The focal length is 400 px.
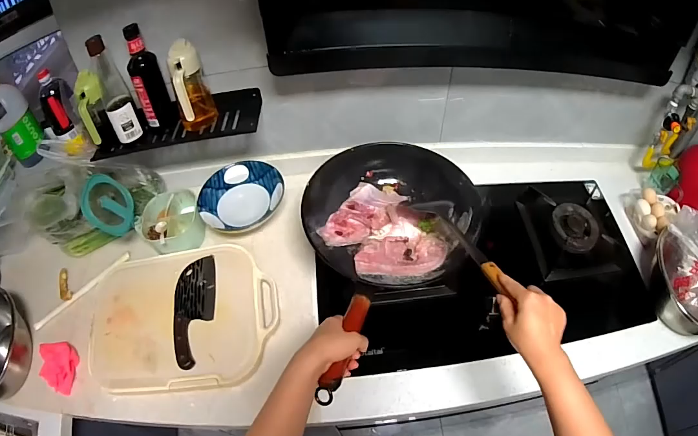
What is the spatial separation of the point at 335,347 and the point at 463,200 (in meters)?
0.384

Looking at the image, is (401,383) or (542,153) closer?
(401,383)

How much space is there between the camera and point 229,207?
34.39 inches

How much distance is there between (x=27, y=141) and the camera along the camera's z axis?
828 mm

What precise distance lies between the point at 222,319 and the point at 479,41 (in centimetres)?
82.5

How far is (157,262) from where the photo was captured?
32.45 inches

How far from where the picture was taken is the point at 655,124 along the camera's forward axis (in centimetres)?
86.2

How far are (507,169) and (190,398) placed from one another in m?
0.877

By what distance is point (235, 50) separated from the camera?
27.81 inches

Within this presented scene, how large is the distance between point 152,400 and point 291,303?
35.0 cm

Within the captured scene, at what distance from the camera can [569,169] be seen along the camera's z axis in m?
0.945

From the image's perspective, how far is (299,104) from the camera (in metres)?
0.878

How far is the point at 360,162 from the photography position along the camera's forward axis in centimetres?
73.3

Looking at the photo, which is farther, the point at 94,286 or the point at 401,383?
the point at 94,286

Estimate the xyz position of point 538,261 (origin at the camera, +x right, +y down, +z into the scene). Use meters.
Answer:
(0.417, 0.093, 0.805)

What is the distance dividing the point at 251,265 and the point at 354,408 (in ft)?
1.186

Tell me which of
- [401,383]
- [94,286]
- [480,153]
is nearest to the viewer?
[401,383]

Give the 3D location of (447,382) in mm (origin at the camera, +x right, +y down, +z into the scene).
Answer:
(179, 300, 668)

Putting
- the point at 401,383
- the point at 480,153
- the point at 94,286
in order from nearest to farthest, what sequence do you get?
the point at 401,383
the point at 94,286
the point at 480,153

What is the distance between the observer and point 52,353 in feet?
2.203

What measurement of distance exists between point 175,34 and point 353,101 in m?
0.424

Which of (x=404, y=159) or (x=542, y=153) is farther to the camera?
(x=542, y=153)

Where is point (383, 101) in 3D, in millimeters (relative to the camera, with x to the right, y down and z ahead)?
(76, -270, 890)
